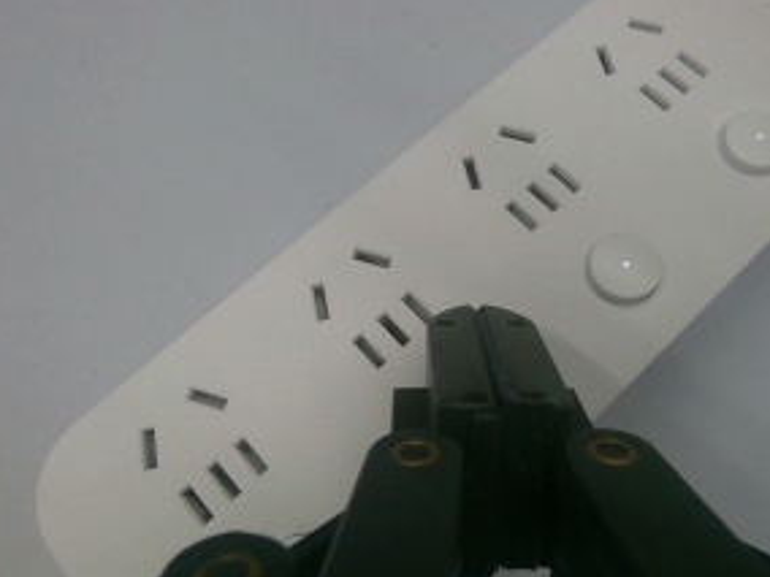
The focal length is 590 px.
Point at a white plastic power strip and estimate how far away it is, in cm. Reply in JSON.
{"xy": [600, 188], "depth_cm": 12.2}
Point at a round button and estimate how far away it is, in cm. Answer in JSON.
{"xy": [624, 266], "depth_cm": 11.5}
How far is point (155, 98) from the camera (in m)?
0.169
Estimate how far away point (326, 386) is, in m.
0.111
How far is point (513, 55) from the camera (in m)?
0.170
